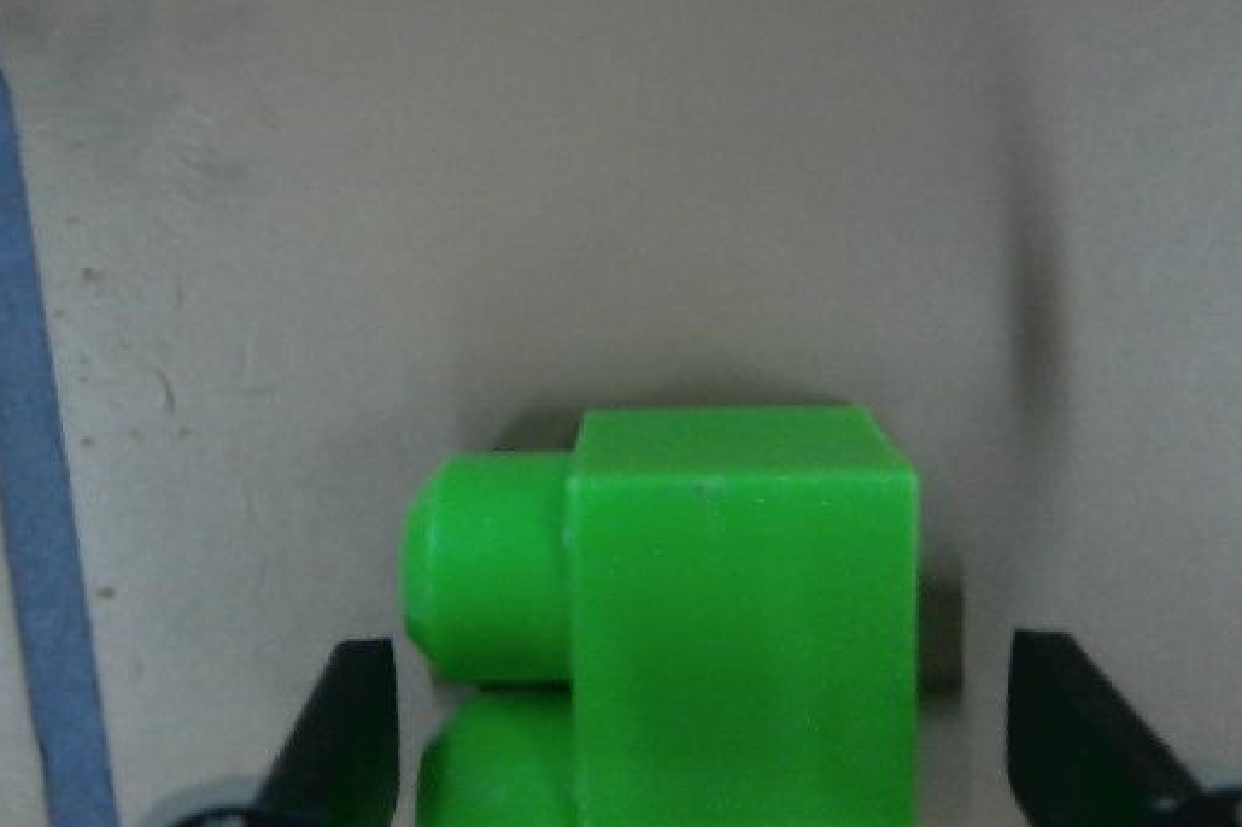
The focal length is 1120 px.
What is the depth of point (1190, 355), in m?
0.149
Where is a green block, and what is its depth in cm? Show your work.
Position in the image: (702, 570)
Edges: (411, 626), (915, 626)
Size in the image = 915 - 411 = 504 px
Real size ~ 5.6 cm
Distance = focal length * real size / size in the image = 1120 * 5.6 / 504 = 12.4 cm
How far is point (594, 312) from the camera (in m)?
0.150
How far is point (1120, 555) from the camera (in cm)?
15.2
